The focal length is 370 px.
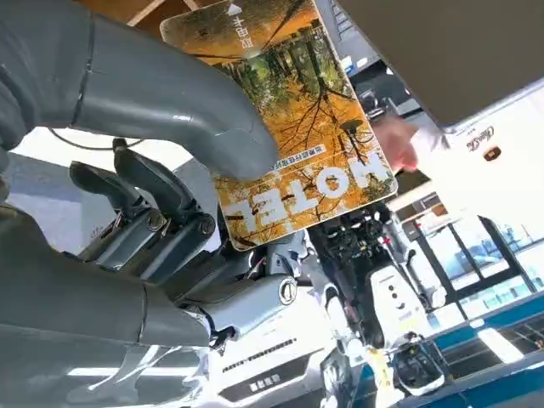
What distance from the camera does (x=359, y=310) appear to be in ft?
6.517

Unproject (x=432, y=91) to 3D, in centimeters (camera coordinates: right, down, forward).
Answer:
(8.8, -6.2, 20.4)

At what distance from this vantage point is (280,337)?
23.293 feet

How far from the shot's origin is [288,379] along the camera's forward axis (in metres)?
6.869

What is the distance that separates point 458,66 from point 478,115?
3.6 centimetres

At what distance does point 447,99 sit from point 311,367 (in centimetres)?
723.2

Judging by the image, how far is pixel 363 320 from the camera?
196.0 centimetres

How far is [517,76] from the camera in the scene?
18.5cm

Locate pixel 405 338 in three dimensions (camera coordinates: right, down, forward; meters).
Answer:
(0.690, 0.702, 1.917)

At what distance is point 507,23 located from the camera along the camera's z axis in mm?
200

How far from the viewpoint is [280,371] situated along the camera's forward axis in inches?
274.63

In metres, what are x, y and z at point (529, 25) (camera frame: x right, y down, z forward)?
(0.134, -0.093, 0.193)

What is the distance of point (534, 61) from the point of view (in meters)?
0.184

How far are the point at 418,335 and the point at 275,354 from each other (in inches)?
222.18

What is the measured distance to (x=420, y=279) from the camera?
2.115 m

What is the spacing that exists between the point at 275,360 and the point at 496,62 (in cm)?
752.1

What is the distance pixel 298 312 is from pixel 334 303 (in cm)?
537.4
